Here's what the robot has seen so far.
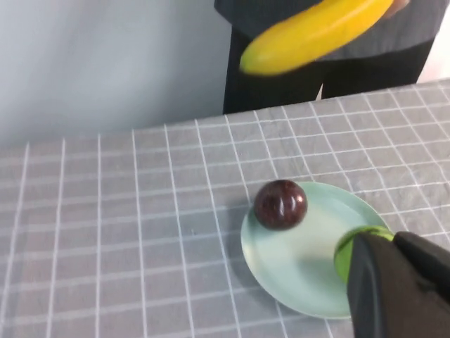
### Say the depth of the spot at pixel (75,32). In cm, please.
81

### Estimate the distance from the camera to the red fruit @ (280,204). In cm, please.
51

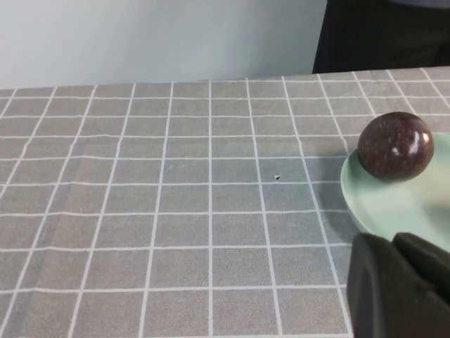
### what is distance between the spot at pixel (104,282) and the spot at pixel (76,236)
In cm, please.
6

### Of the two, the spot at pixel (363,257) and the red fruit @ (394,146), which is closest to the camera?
spot at pixel (363,257)

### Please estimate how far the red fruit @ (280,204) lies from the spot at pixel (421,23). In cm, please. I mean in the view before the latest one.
42

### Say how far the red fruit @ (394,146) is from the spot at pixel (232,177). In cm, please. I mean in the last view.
15

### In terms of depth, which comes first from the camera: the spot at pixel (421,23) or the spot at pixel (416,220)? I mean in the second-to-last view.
spot at pixel (416,220)

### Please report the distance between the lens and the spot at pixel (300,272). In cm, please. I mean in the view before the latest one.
51

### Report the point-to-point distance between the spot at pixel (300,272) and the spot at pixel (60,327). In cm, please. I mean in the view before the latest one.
27

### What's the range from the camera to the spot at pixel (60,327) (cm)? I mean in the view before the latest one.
45

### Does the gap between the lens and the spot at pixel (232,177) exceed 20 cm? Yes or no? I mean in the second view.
yes

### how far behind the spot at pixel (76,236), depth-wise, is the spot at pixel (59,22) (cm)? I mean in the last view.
39

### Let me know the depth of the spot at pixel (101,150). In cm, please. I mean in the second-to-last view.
63

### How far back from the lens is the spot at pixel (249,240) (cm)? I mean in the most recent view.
37

